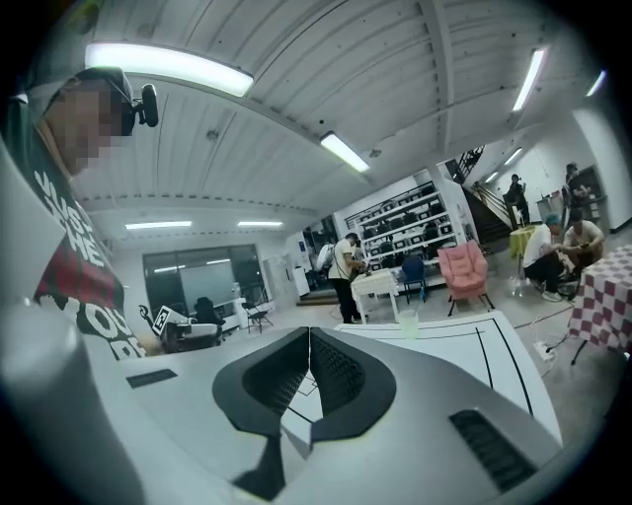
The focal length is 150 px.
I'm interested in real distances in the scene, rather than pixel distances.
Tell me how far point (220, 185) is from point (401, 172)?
390.0 cm

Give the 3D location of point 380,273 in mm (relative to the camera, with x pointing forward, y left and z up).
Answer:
(2267, -1058, -324)

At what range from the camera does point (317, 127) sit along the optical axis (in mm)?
1614

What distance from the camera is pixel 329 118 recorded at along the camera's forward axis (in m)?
1.504

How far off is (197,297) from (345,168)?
4764mm

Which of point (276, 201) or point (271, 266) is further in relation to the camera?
point (271, 266)

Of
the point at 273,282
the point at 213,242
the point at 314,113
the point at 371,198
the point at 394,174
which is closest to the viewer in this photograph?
the point at 314,113

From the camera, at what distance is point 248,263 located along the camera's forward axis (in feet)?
15.585

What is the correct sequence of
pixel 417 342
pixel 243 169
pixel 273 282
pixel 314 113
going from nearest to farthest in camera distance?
pixel 417 342, pixel 314 113, pixel 243 169, pixel 273 282

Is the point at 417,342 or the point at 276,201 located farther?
the point at 276,201

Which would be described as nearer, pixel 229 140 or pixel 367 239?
pixel 229 140

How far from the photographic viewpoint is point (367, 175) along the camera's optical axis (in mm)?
3074

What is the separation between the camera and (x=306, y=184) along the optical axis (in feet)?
9.798

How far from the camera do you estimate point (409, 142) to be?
2.117m

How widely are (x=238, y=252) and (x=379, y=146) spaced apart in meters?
4.707

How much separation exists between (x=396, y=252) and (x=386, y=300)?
103.9cm

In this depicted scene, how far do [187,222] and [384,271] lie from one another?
3.587m

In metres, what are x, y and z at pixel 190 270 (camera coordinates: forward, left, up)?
(3.479, 3.488, -0.485)

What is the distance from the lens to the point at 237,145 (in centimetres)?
153.8

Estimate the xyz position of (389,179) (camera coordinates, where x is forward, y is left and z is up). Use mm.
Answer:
(3310, -1889, 1879)

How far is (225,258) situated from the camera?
4285 mm

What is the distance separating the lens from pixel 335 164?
8.201 feet

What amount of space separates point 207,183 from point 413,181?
834.8 cm
